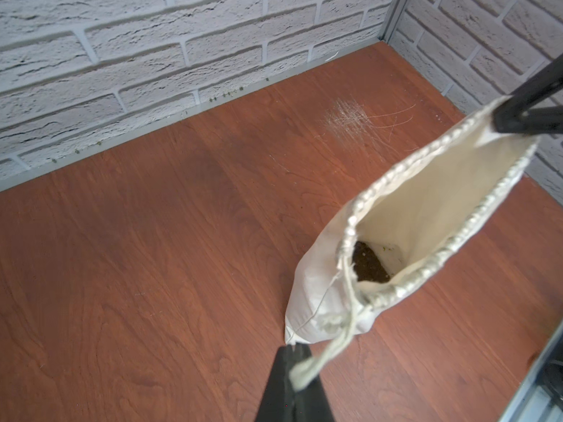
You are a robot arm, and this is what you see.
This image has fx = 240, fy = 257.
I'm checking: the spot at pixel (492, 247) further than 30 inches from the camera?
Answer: No
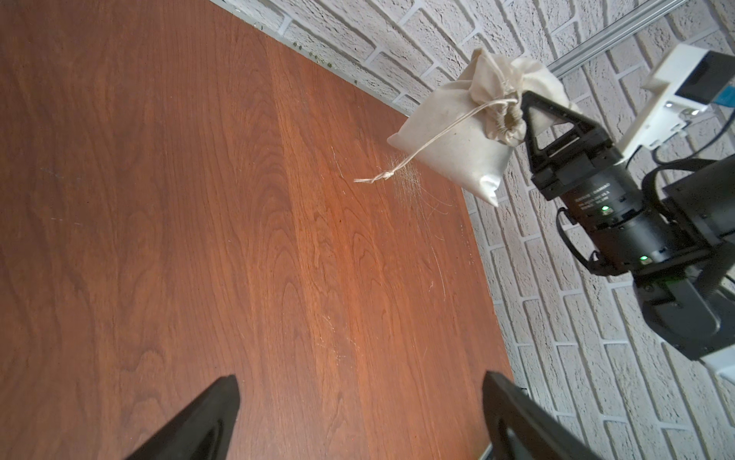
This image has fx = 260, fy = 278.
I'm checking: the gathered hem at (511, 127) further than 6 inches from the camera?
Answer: Yes
